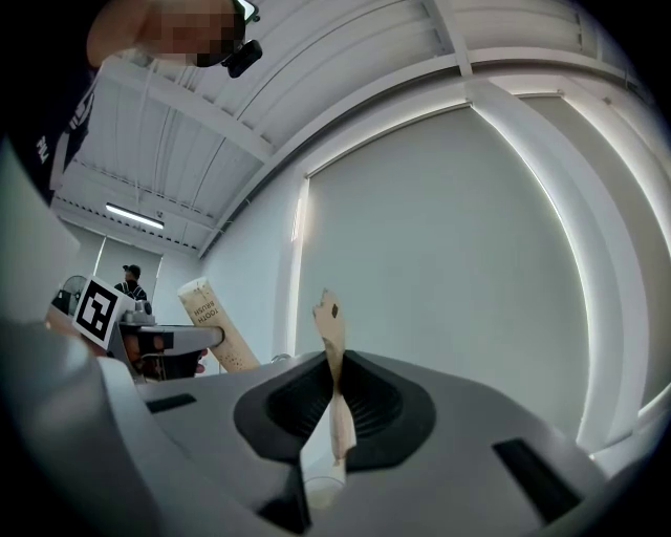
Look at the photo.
Q1. Report the depth value at the point at [303, 129]. In metres, please. Roughly is fine.
A1. 1.1 m

Q2. Report the depth value at the point at [222, 235]. In metres, please. Roughly is fine.
A2. 2.6 m

Q3. Report the depth value at the point at [230, 246]. In metres, please. Roughly is fine.
A3. 2.0 m

